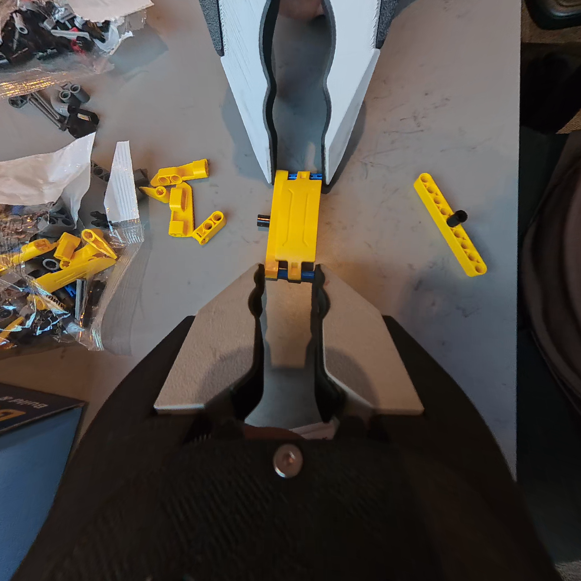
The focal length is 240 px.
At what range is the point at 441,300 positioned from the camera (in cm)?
15.1

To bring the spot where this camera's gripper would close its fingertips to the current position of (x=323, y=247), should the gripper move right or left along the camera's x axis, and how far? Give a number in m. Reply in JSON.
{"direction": "right", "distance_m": 0.022}

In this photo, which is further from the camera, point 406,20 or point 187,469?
point 406,20

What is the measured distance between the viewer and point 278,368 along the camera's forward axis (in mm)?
147

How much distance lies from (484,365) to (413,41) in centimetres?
22.9

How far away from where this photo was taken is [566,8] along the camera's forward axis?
186mm

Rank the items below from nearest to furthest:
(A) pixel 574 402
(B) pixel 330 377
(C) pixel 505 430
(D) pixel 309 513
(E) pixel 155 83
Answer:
(D) pixel 309 513, (B) pixel 330 377, (C) pixel 505 430, (E) pixel 155 83, (A) pixel 574 402

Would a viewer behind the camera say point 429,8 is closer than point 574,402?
Yes

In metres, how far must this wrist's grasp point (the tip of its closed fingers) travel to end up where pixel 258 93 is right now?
0.093

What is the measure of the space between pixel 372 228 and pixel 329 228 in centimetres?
2.8

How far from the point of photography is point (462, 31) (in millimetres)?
178

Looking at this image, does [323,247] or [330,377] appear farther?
[323,247]

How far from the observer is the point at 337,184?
16.3cm

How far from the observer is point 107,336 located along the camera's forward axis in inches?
5.92

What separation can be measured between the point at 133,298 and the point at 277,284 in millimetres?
91

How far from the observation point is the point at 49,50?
0.569 feet

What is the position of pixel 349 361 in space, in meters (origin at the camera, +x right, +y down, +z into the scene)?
(0.018, 0.022, 0.076)

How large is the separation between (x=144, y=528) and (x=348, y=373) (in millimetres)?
54

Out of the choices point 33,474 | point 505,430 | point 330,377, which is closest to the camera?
point 330,377

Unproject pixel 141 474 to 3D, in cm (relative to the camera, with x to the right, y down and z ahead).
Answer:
(-3.0, 3.7, 4.9)

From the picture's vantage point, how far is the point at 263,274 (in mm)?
125

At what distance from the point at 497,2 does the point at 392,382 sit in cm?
29.2

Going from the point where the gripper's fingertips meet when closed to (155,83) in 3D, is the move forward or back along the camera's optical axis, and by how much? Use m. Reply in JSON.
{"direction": "forward", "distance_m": 0.023}

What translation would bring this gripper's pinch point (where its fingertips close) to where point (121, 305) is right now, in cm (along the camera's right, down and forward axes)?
(-10.6, 2.4, 0.1)

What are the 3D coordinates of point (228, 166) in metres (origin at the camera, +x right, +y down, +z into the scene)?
(-0.042, -0.085, 0.166)

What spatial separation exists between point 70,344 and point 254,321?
136mm

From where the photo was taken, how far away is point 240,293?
0.346 ft
